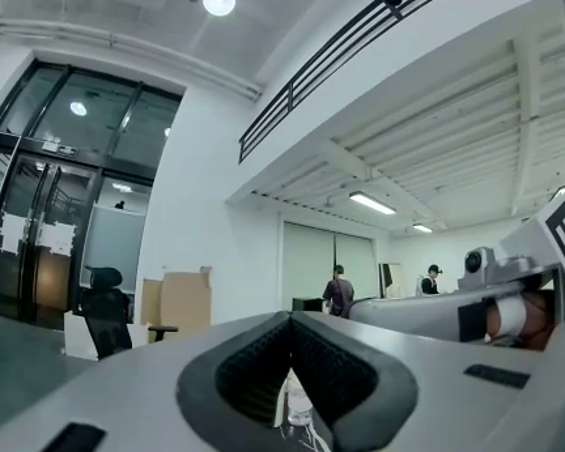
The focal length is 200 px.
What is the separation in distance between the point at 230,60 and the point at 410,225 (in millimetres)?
6384

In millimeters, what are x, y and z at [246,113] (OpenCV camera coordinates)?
(-793, -2447, 3893)

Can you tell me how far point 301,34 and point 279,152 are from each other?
2.712 metres

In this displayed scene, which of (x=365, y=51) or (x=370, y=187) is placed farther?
(x=370, y=187)

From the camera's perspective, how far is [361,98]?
3.992 ft

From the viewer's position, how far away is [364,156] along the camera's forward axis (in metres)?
2.312

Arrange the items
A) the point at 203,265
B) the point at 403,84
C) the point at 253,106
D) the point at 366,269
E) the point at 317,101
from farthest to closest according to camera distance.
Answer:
the point at 366,269 → the point at 253,106 → the point at 203,265 → the point at 317,101 → the point at 403,84

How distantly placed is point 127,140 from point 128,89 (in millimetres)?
1258

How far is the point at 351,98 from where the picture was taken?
4.153 ft

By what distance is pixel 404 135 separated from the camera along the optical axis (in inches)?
72.85

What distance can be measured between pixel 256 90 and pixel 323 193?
2642mm

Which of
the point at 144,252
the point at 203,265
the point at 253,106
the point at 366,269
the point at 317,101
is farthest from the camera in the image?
the point at 366,269

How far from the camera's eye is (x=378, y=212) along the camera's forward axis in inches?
174.22

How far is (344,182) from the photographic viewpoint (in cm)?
301.5

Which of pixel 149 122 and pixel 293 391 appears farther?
pixel 149 122

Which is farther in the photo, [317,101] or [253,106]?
[253,106]

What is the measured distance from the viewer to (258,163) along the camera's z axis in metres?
2.397

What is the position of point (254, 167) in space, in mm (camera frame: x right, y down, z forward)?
(-366, -752, 2483)

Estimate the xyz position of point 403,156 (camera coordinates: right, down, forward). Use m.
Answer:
(1.554, -0.896, 2.214)

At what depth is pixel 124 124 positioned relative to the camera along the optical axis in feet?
9.346

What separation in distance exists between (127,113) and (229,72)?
214.1cm

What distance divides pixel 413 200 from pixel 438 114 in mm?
2209

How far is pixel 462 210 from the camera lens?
3728 mm
